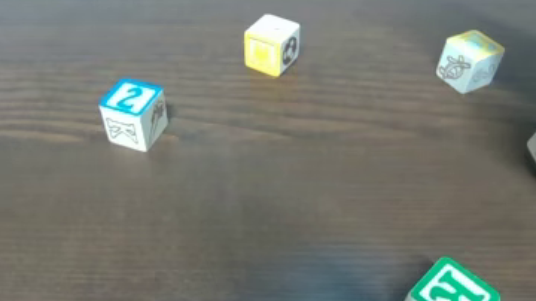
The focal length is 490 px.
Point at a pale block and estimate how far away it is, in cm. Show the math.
Location: (133, 105)
Endpoints: (100, 108), (167, 121)
Size in the image = √((167 - 100)² + (121 - 108)²) = 68 px
Real size ≈ 4.3 cm
Depth = focal length × real size / size in the image = 490 × 4.3 / 68 = 31.0 cm
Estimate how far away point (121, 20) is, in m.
0.411
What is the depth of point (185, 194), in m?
0.283
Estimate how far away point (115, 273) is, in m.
0.247
